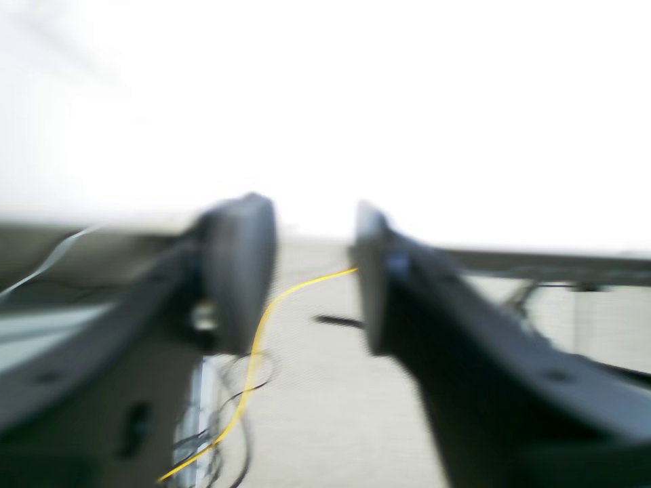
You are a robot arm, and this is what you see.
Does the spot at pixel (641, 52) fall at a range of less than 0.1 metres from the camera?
No
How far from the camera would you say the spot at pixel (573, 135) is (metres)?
About 0.16 metres
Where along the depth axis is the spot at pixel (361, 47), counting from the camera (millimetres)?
About 160 millimetres
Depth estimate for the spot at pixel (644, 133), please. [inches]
About 6 inches
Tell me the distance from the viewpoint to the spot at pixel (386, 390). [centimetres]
About 79 centimetres
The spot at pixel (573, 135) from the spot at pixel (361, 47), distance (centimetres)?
About 10 centimetres
